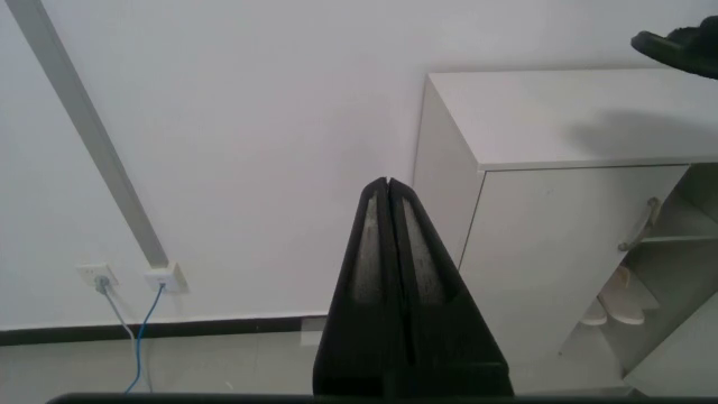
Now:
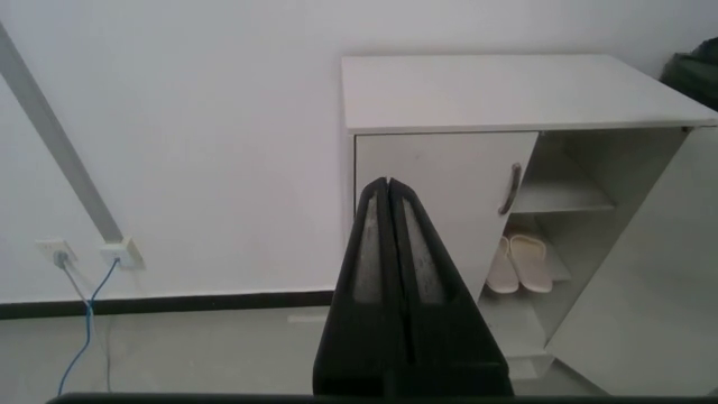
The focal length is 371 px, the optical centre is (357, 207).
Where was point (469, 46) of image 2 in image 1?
[564, 59]
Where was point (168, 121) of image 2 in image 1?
[230, 142]
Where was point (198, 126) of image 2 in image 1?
[260, 146]
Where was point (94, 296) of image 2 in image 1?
[134, 320]
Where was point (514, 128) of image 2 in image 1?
[662, 160]
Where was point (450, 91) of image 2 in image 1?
[569, 114]
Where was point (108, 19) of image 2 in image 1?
[175, 34]
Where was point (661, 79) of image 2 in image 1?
out of view
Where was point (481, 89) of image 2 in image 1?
[602, 111]
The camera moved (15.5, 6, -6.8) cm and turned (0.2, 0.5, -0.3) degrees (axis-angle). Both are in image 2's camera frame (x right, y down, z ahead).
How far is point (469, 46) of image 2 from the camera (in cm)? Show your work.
In image 1: (564, 59)
Lens distortion: small
With the camera's turn undone = (564, 59) rotated by (-0.2, -0.5, 0.3) degrees = (560, 62)
Parallax in x = 560 − 469 = 91 px
Pixels from centre = 560 − 357 = 203 px
Depth = (focal length × move right − pixels from centre × move ahead) / parallax = (371 × 15.5 − 203 × (-6.8)) / 91 = (5750.5 − (-1380.4)) / 91 = 7130.9 / 91 = 78.4 cm
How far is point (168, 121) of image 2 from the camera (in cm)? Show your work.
In image 1: (230, 142)
Lens distortion: small
With the camera's turn undone = (230, 142) rotated by (-0.2, -0.5, 0.3) degrees = (227, 142)
Parallax in x = 227 − 168 = 59 px
Pixels from centre = 227 − 357 = -130 px
Depth = (focal length × move right − pixels from centre × move ahead) / parallax = (371 × 15.5 − (-130) × (-6.8)) / 59 = (5750.5 − 884) / 59 = 4866.5 / 59 = 82.5 cm
